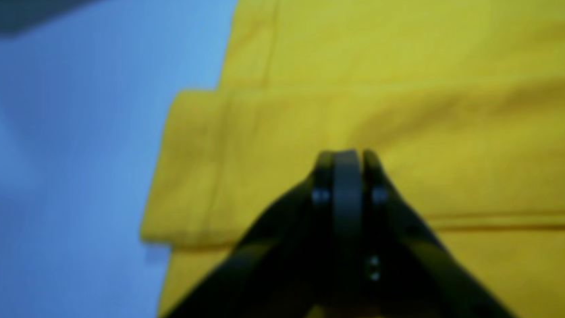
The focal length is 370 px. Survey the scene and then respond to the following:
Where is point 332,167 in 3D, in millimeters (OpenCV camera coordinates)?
(15, 3, 106)

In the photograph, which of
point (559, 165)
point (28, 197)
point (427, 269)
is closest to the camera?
point (427, 269)

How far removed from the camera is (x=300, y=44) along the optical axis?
19.2 centimetres

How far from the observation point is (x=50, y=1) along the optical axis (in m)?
0.245

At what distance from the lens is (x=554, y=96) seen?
0.140 meters

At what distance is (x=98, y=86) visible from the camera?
203 millimetres

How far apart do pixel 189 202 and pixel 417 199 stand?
0.306 ft

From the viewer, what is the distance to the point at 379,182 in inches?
3.84

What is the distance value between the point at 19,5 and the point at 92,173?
0.453 ft

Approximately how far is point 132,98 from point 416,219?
0.156 m

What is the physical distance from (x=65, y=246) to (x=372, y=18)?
0.175m

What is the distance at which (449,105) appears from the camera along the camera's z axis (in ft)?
0.498

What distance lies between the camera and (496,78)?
152 millimetres

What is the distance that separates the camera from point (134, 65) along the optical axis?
0.671 feet

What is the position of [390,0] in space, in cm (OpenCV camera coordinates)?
(5.6, -8.2, 19.0)

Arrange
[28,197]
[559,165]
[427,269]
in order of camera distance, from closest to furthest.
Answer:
1. [427,269]
2. [559,165]
3. [28,197]

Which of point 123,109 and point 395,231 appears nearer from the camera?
point 395,231

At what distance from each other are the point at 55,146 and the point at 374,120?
150 mm

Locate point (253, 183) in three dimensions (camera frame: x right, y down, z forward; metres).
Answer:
(-0.011, 0.011, 0.157)

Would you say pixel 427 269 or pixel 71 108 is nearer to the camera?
pixel 427 269

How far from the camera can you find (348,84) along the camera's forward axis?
17.3cm

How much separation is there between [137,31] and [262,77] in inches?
3.04
